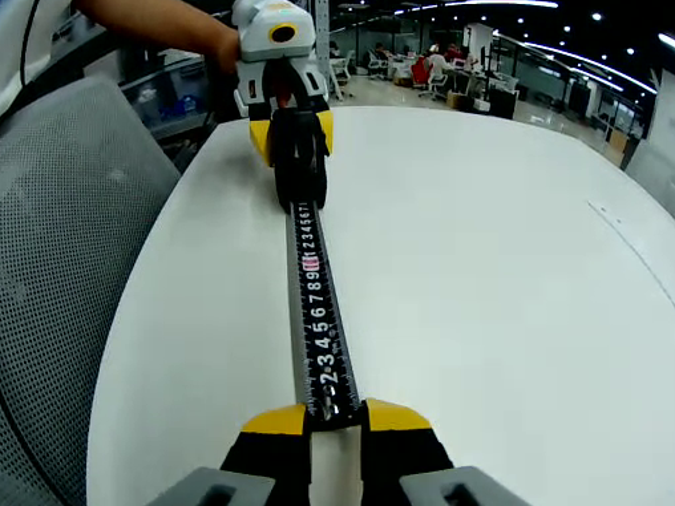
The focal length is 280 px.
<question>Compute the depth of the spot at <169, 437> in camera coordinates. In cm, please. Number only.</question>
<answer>10.4</answer>
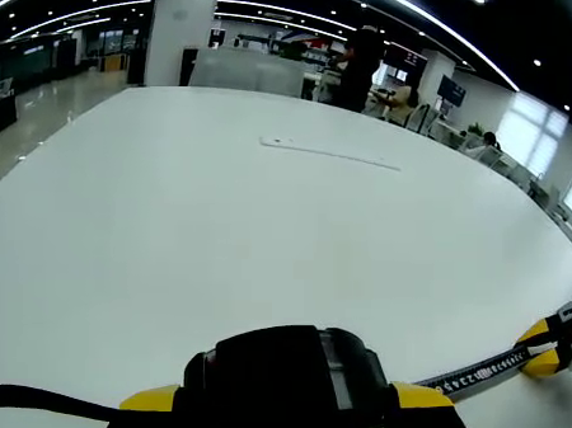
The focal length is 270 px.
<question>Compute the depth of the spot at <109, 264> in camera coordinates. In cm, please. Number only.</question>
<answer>18.3</answer>
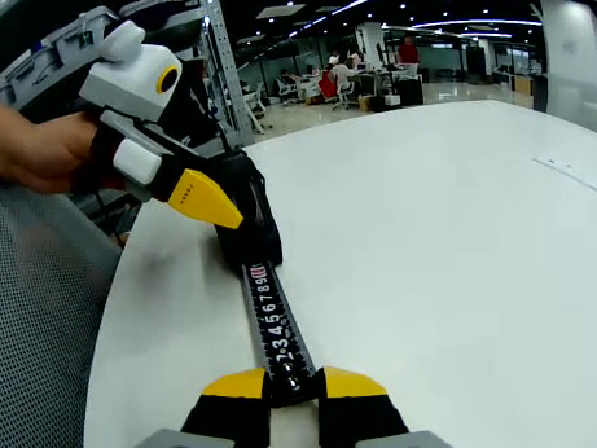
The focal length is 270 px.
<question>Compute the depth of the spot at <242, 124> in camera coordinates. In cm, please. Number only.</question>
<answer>98.6</answer>
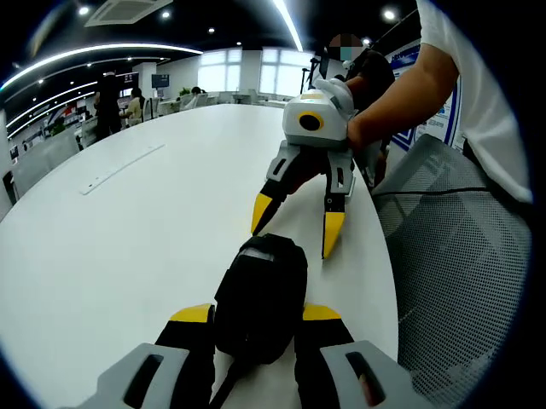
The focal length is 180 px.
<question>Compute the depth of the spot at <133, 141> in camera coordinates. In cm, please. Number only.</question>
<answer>52.1</answer>
